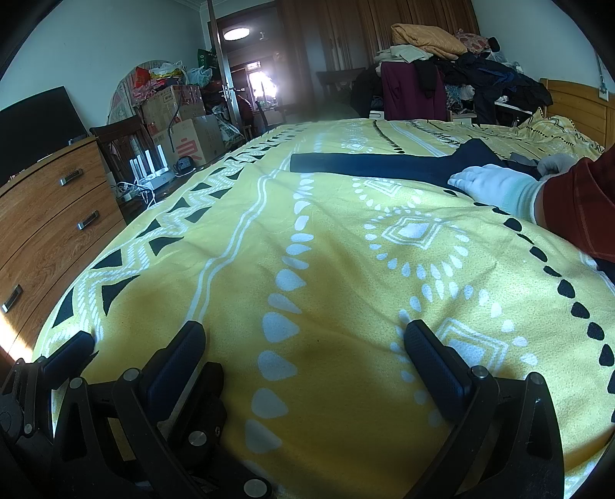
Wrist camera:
dist the spot at <418, 106> to the spot at <451, 86> (cm) ... 32.4
depth reading for the spot at <395, 436> (cm) ... 6.4
the spot at <418, 106> range from camera (cm) ... 125.5
nearest pick (the spot at <406, 368>, the spot at <298, 272>) ... spot at <406, 368>
depth reading for the spot at <146, 354> (cm) ... 9.9
distance from camera to the spot at <451, 86> (cm) ... 108.6
the spot at <191, 222> distance from viewpoint (cm) ... 24.7
